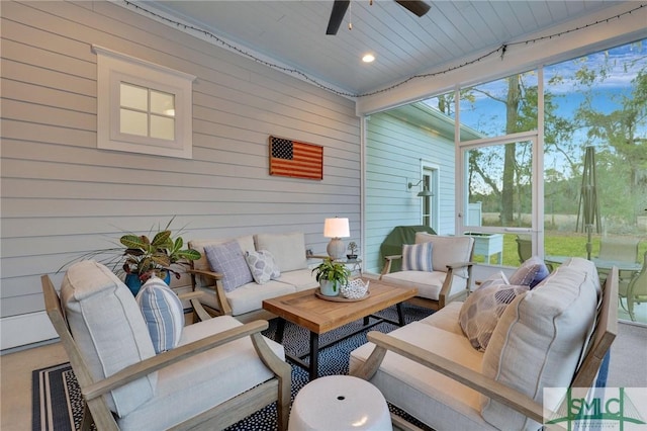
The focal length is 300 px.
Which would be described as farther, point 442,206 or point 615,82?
point 442,206

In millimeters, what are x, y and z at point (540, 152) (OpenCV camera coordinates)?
(2689, -783, 3740)

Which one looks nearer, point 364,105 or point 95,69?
point 95,69

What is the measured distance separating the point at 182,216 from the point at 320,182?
7.34 ft

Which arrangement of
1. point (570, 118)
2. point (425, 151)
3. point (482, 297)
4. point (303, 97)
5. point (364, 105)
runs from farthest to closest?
point (425, 151)
point (364, 105)
point (303, 97)
point (570, 118)
point (482, 297)

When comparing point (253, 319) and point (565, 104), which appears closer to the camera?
point (253, 319)

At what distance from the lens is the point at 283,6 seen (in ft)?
10.7

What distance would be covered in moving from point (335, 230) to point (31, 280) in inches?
113

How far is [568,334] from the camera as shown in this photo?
107 centimetres

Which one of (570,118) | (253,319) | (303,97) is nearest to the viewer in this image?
(253,319)

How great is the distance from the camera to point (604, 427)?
1.75m

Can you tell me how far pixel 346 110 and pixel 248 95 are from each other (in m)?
2.01

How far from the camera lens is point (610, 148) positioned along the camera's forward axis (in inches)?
131

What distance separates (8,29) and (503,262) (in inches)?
228

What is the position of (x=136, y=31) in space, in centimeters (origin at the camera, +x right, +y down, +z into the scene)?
(-196, -193, 317)

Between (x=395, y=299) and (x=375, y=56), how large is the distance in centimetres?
344

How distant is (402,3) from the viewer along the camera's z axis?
7.09 ft

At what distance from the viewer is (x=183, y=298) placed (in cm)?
233

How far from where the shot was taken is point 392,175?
6199mm

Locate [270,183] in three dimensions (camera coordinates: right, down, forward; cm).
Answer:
(-76, -46, 433)

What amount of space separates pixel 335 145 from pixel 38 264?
13.4 ft

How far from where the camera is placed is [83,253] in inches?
115

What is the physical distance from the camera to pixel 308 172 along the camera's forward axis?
476 cm
